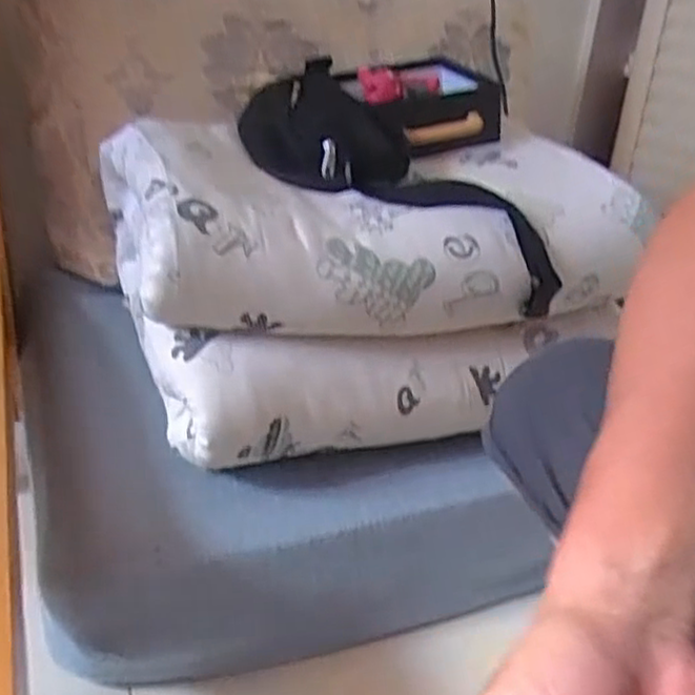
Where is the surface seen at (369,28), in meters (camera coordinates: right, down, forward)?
(0.033, -0.479, 1.097)

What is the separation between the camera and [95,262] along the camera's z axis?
1.027m

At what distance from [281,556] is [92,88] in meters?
0.638

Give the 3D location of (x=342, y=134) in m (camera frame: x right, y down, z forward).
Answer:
(-0.006, -0.233, 0.800)

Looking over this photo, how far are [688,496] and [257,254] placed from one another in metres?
0.410

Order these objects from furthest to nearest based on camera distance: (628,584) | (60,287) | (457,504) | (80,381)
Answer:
(60,287) > (80,381) > (457,504) > (628,584)

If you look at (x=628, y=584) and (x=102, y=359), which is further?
(x=102, y=359)

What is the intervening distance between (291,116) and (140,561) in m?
0.505

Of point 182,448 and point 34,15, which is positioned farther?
point 34,15

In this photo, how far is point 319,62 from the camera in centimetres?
91.7

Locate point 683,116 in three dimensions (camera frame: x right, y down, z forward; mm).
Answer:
(585, -402, 1268)

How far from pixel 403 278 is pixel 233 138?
13.19 inches

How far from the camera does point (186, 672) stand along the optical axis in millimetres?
713

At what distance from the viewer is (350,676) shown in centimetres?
72.7

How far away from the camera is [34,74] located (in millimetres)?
909

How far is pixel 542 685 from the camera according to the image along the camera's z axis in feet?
0.852

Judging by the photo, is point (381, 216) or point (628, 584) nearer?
point (628, 584)

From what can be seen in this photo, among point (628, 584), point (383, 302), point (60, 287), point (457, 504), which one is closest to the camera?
point (628, 584)

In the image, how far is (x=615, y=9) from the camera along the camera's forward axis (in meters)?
1.258

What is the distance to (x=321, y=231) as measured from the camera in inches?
26.77

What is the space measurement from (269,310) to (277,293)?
2.1 cm

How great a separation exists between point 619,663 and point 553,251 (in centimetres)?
51.9

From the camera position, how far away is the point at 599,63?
50.83 inches
